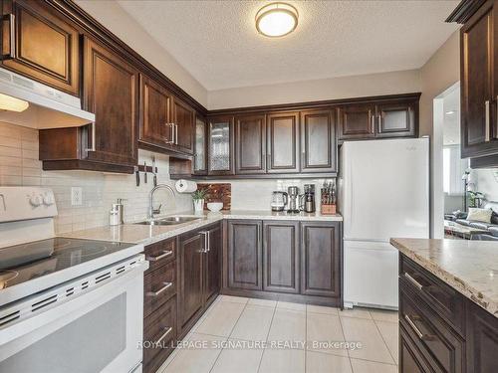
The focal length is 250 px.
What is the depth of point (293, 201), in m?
3.162
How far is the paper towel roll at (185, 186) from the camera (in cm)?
286.1
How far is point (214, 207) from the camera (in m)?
3.221
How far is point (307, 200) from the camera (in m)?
3.100
